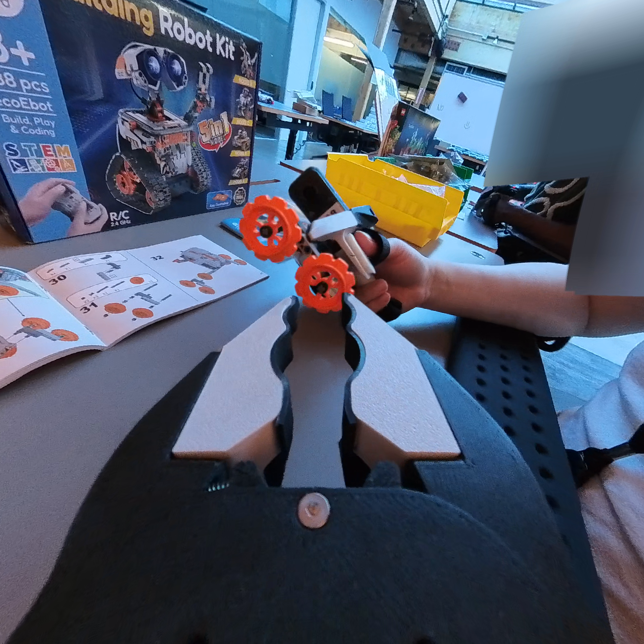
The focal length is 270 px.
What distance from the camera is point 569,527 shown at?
169mm

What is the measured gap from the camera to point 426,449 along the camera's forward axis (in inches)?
2.51

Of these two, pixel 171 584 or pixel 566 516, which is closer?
pixel 171 584

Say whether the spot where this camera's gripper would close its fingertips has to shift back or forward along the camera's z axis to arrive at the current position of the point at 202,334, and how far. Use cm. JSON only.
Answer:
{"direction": "forward", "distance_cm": 8.7}

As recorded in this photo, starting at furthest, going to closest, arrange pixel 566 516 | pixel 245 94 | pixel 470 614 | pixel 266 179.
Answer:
pixel 266 179 > pixel 245 94 > pixel 566 516 > pixel 470 614

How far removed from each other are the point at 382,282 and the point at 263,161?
756mm

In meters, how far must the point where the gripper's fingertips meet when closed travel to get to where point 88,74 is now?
0.313

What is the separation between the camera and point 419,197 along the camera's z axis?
0.531 meters

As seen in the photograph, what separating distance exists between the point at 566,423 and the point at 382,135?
1280 mm

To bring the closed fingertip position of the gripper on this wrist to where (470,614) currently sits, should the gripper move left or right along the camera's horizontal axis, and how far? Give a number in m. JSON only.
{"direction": "right", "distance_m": 0.022}

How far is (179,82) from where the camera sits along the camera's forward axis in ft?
1.015

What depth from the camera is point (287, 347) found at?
0.110 m

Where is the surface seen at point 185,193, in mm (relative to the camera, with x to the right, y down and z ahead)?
(-196, -185, 387)

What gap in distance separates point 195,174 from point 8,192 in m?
0.198

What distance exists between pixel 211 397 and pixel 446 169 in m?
0.926

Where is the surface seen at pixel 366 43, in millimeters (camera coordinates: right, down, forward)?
(197, -1239, 1200)

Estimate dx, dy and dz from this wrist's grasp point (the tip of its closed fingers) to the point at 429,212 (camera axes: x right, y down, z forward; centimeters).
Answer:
(21.3, -20.2, 38.0)

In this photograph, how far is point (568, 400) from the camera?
1.470 metres

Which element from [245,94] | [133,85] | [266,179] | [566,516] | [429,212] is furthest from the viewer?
[266,179]

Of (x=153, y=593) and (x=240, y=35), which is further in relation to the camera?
(x=240, y=35)

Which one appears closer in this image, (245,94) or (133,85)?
(133,85)

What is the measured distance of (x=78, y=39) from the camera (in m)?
0.230

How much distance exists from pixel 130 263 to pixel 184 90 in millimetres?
218

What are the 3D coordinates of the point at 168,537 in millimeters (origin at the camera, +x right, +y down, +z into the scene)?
(-27, 37, 47)

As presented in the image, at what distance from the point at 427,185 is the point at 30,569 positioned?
75.4 centimetres

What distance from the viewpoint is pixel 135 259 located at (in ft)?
0.960

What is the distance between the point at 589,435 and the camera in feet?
0.754
